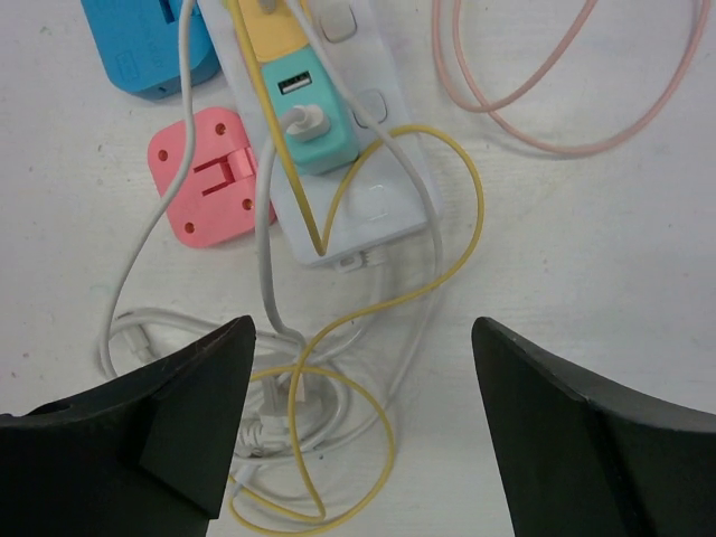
To be level with the yellow plug seen at (276, 36), the gripper must still advance 0.093 metres.
The remaining forward travel before the fingers are even with the teal plug seen at (297, 78) is 0.079 metres.
The forward offset of the blue plug seen at (135, 33) from the gripper's fingertips along the approach axis is 0.150 metres.
The approach-axis offset between the TCP and the pink plug seen at (213, 212) is 0.089 metres.
To grasp the blue plug seen at (135, 33), the jaws have to slide left.
